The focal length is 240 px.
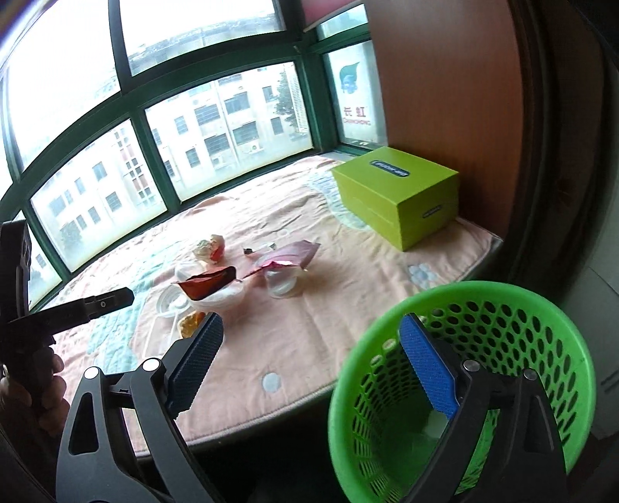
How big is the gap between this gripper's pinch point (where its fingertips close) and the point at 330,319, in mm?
164

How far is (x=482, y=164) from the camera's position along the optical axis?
28.8cm

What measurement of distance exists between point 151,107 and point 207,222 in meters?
0.46

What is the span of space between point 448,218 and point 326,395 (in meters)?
0.33

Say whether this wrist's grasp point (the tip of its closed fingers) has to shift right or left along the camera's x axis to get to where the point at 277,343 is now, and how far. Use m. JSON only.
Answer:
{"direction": "left", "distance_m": 0.043}

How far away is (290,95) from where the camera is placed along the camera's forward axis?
75.9 centimetres

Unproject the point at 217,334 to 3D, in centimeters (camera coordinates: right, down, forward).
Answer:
(-4.7, 4.2, 10.7)

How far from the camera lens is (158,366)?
6.6 centimetres

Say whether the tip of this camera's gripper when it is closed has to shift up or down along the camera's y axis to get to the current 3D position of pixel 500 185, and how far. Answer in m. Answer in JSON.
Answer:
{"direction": "up", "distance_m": 0.137}

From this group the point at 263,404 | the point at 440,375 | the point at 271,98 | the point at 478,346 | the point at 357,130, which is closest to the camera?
the point at 440,375

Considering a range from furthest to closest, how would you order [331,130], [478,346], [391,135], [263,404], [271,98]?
[331,130], [271,98], [391,135], [478,346], [263,404]

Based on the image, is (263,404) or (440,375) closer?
(440,375)

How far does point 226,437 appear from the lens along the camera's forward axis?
0.601 ft

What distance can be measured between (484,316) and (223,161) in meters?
0.86

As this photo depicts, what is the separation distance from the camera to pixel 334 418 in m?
0.15

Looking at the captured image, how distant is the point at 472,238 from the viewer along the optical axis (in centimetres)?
31.8

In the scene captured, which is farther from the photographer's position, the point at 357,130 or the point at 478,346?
the point at 357,130

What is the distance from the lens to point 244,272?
40.0 centimetres

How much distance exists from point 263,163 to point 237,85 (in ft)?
1.05

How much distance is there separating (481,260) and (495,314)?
0.10m

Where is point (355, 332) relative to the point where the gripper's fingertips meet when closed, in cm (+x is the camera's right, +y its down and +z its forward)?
(4.9, 5.8, 13.2)

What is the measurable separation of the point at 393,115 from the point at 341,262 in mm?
319

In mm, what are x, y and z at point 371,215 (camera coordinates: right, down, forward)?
(101, -58, 392)

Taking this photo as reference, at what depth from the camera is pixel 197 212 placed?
0.69 meters

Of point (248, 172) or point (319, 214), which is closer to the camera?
point (319, 214)

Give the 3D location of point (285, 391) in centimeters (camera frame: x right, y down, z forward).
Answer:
(-2.8, 15.0, 22.0)

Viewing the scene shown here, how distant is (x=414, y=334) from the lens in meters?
0.10
